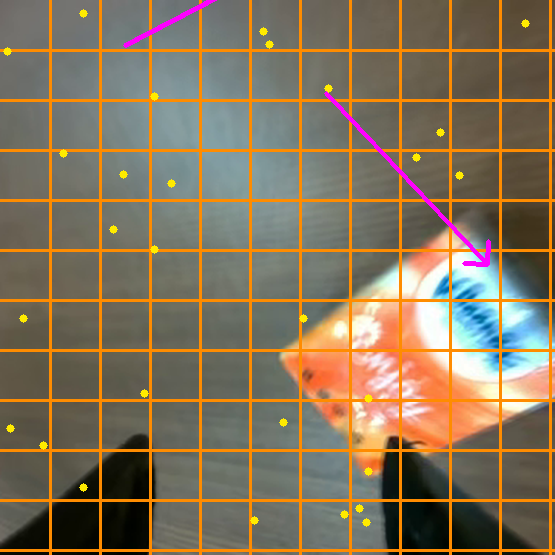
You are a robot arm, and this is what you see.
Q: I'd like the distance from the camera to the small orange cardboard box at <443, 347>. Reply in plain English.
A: Somewhere near 0.135 metres.
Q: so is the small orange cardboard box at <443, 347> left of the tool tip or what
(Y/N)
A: N.
